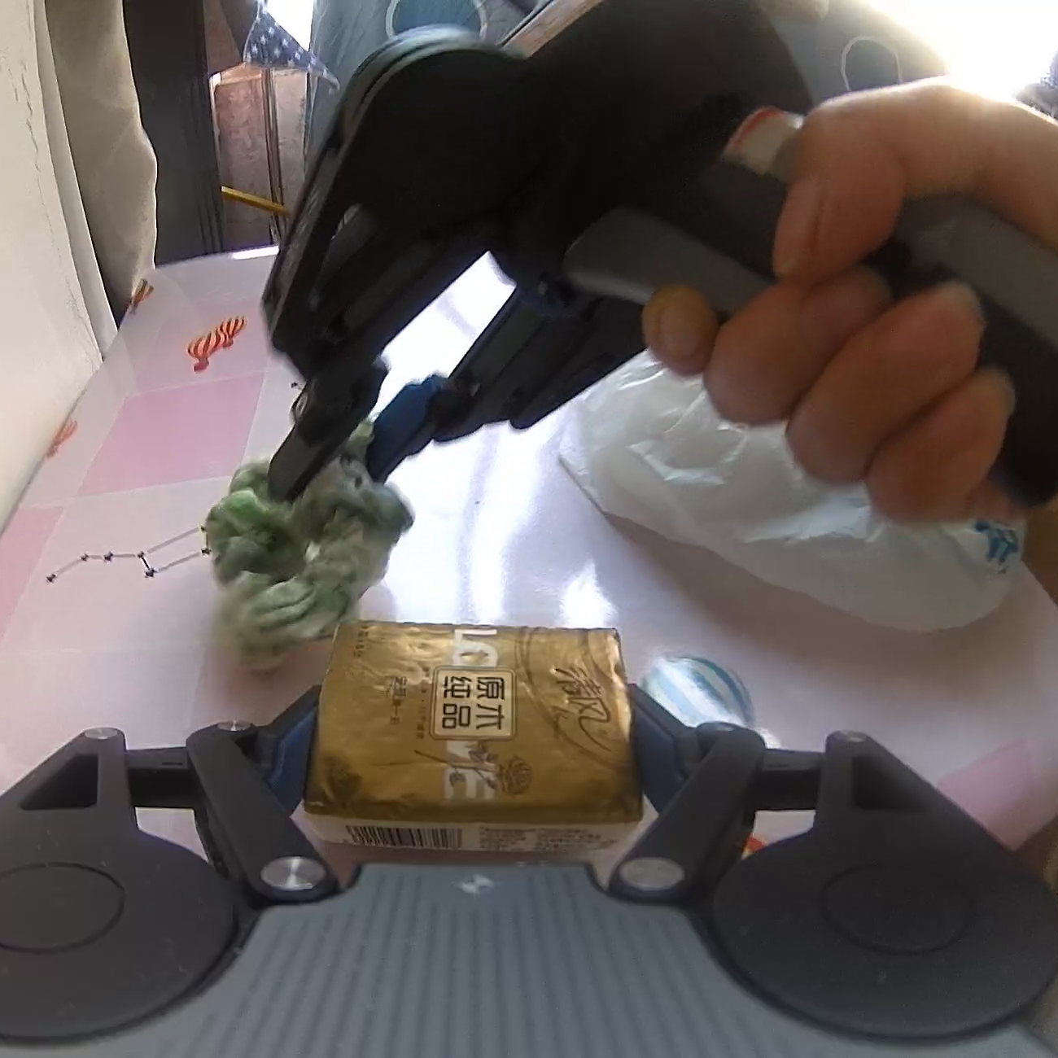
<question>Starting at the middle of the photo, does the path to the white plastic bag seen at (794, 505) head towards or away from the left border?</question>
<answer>away from</answer>
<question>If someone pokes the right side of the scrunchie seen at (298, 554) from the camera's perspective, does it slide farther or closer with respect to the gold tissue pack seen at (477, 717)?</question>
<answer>farther</answer>
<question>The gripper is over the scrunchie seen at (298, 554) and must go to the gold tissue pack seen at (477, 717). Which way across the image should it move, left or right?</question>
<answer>right</answer>
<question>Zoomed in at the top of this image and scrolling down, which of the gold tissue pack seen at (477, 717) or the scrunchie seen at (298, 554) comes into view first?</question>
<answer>the scrunchie</answer>
